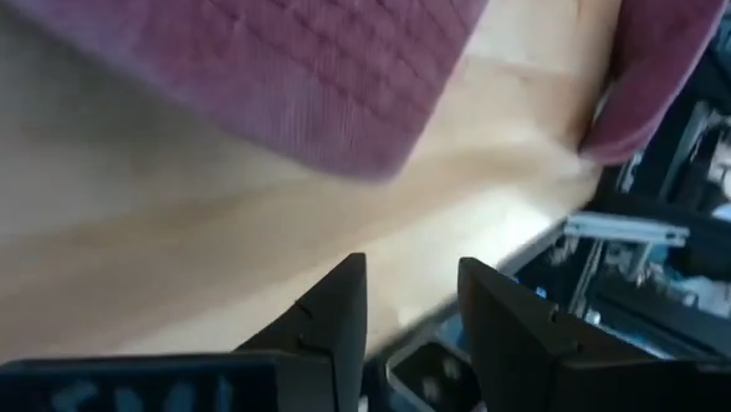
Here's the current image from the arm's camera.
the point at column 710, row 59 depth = 17.3 inches
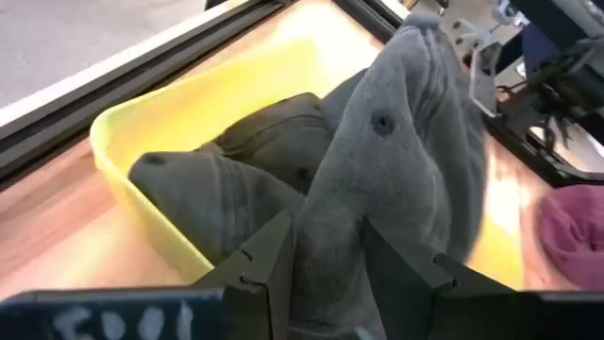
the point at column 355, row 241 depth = 4.2 inches
